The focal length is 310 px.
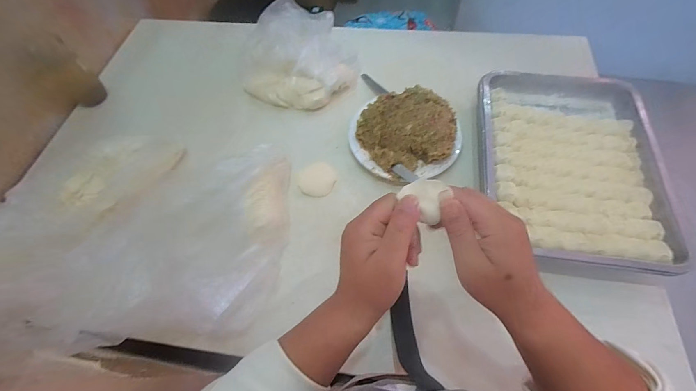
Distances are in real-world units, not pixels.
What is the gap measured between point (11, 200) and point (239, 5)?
3.734 feet

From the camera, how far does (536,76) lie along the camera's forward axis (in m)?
0.62

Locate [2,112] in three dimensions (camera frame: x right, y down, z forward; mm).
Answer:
(-692, -166, 624)

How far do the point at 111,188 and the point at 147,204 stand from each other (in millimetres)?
134

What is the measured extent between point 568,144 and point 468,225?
0.46m

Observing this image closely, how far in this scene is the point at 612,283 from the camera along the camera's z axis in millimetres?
464

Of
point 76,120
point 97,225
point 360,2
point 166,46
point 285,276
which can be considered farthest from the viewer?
point 360,2

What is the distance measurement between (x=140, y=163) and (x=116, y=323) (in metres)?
0.34

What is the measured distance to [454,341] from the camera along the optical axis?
1.485 ft

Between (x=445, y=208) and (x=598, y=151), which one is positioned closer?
(x=445, y=208)

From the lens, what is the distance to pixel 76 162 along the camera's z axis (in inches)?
23.79

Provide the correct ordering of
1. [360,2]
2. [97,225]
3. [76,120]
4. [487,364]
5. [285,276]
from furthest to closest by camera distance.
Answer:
[360,2] → [76,120] → [97,225] → [285,276] → [487,364]

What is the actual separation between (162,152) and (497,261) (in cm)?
63.3

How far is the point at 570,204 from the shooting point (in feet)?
1.68

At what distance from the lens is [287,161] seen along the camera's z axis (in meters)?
0.61

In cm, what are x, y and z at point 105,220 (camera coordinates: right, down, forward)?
(-45.2, 4.6, 58.0)

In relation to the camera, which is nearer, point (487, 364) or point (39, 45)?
point (487, 364)

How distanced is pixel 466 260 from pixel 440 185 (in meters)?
0.06

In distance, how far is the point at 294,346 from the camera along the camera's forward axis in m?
0.27

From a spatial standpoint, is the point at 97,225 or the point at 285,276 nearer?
the point at 285,276

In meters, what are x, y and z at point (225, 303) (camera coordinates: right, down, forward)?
(-0.173, 0.153, 0.441)

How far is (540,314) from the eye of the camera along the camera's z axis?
0.747 ft

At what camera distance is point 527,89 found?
0.63m
